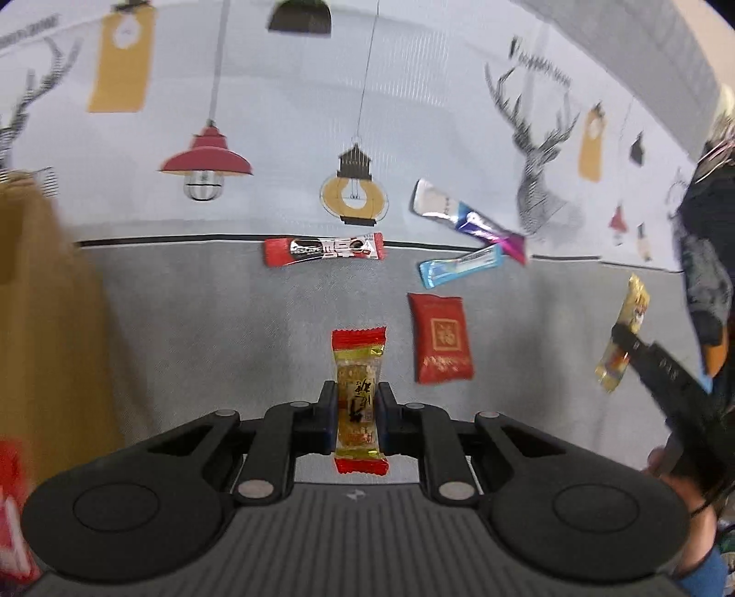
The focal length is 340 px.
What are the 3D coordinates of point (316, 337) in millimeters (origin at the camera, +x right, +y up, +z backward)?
(-33, -23, -266)

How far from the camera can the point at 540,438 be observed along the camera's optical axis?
7.6 centimetres

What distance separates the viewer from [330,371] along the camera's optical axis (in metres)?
0.261

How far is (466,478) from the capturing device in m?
0.062

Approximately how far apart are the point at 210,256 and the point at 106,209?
4.37 inches

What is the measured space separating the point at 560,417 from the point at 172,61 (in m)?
0.533

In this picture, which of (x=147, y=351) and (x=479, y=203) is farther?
(x=479, y=203)

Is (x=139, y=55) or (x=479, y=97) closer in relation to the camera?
(x=139, y=55)

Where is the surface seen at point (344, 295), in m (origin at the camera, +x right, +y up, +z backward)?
(-0.012, 0.010, -0.284)

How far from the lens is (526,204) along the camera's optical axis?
0.375m

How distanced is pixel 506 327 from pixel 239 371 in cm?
25.8

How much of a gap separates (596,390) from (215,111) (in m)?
0.527

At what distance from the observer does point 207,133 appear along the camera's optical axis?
0.256 metres

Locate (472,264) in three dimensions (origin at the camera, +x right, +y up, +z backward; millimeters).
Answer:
(117, 43, -334)

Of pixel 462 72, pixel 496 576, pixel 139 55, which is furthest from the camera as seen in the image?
pixel 462 72

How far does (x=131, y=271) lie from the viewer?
23.0 cm

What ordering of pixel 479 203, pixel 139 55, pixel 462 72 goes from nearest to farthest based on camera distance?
pixel 139 55 → pixel 462 72 → pixel 479 203

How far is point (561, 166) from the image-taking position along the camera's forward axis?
0.375 meters

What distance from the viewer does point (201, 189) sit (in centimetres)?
25.7

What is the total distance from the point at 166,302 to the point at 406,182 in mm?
249

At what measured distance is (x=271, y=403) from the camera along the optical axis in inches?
9.41

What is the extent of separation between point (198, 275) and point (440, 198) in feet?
0.806
